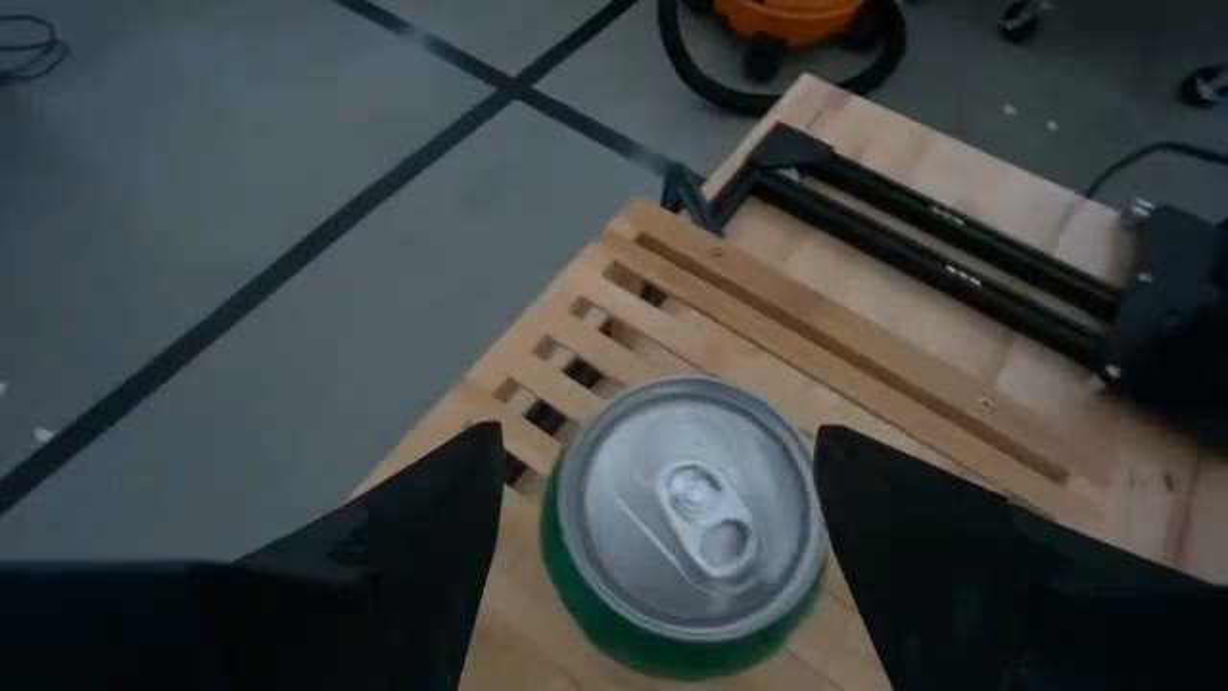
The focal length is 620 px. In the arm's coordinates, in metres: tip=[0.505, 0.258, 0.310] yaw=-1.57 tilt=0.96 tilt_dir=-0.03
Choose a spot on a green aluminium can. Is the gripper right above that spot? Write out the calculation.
Green aluminium can: at (684, 536)
Spot straight below the gripper: (665, 500)
Offset right in the image ~ 0.003 m
Offset up in the image ~ -0.007 m
Image right, in the arm's axes = (cos(yaw), sin(yaw)) = (cos(-1.57), sin(-1.57)) = (0.001, -1.000)
Image up, in the arm's axes = (-sin(yaw), cos(yaw)) = (1.000, 0.001)
Move = offset right * image right + offset up * image up = 0.003 * (0.001, -1.000) + (-0.007) * (1.000, 0.001) = (-0.007, -0.003) m
New position = tip + move = (0.505, 0.258) + (-0.007, -0.003) = (0.498, 0.255) m
Length of the move = sqrt((-0.007)**2 + (-0.003)**2) = 0.008 m
Lined up (within 0.02 m)? 0.008 < 0.02, so yes
